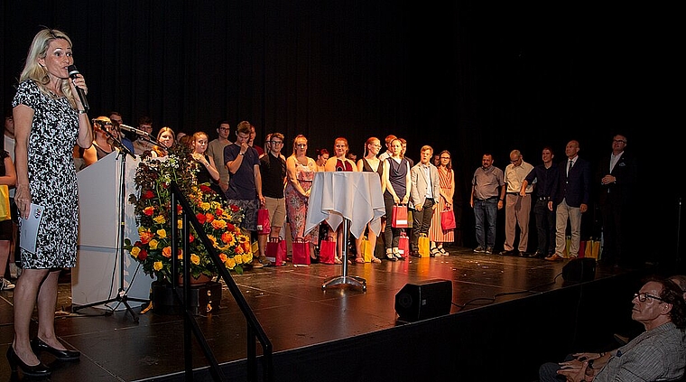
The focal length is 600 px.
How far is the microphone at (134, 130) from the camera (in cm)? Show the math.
Edges: (119, 125), (150, 135)
Physical size across the line of sight: about 20.8 cm
Apparent size = sqrt((150 - 119)^2 + (135 - 125)^2) = 33 px
Distance = focal length * physical size / apparent size = 600 * 20.8 / 33 = 378.2 cm
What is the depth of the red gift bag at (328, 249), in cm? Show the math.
Edges: (328, 237), (327, 264)
Physical size across the line of sight: about 32.1 cm
Apparent size = sqrt((328 - 327)^2 + (264 - 237)^2) = 27 px
Distance = focal length * physical size / apparent size = 600 * 32.1 / 27 = 713.3 cm
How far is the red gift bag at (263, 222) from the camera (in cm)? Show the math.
Edges: (263, 207), (263, 234)
Physical size across the line of sight: about 29.5 cm
Apparent size = 234 - 207 = 27 px
Distance = focal length * physical size / apparent size = 600 * 29.5 / 27 = 655.6 cm
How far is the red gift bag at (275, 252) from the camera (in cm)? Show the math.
Edges: (276, 238), (276, 266)
Physical size across the line of sight: about 32.3 cm
Apparent size = 266 - 238 = 28 px
Distance = focal length * physical size / apparent size = 600 * 32.3 / 28 = 692.1 cm
